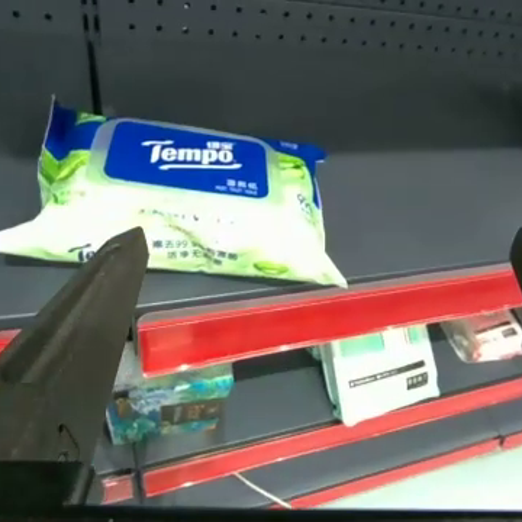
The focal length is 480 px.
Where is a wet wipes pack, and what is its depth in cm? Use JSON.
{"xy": [190, 196], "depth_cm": 27.7}
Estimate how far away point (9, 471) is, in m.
0.061
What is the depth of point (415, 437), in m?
1.118
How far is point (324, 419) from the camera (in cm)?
73.1
